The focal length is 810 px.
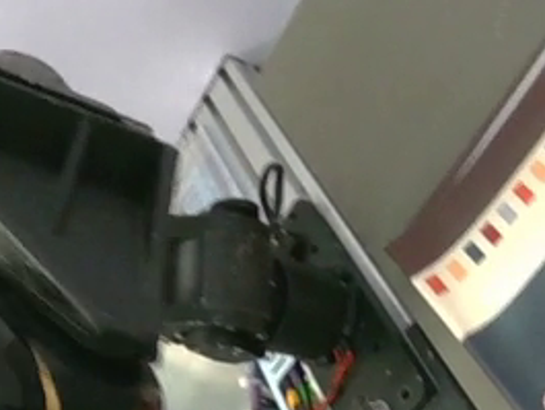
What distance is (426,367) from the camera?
48.9cm

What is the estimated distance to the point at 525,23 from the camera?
500 mm

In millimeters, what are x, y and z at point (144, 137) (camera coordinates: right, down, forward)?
(-32, -16, 199)

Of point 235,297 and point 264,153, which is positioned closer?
point 235,297

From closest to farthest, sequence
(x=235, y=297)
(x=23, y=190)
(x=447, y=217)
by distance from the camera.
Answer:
(x=23, y=190), (x=235, y=297), (x=447, y=217)

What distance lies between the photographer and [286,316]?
50.2 centimetres

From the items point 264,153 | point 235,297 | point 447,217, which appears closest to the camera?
point 235,297

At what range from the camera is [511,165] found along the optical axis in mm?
480

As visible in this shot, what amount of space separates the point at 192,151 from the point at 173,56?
0.299 ft

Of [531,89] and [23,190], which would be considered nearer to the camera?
[23,190]

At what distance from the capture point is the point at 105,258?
0.157m

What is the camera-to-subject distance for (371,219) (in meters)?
0.564

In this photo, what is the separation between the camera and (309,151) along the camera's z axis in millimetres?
641

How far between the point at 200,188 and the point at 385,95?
9.12 inches

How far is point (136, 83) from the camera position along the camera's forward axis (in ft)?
2.476

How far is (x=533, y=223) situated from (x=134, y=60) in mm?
411

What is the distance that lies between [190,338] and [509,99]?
229 mm

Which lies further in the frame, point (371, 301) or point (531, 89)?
point (371, 301)

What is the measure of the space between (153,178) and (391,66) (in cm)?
41.3

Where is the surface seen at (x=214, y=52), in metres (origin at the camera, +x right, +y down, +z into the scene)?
(-0.055, -0.138, 0.764)

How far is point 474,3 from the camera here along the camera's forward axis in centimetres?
53.8

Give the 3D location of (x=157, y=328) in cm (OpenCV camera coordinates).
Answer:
(-2.0, 2.1, 13.9)

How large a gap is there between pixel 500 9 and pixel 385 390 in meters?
0.238
